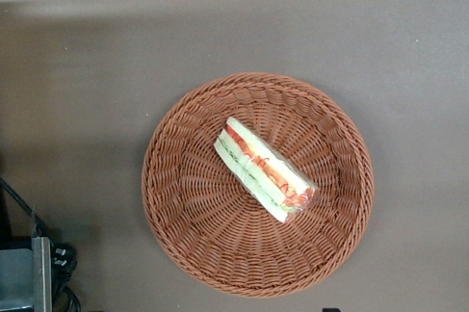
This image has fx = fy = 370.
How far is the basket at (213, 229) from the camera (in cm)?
47.8
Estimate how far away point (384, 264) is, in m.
0.55
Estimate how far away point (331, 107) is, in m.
0.45
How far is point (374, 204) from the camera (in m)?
0.53
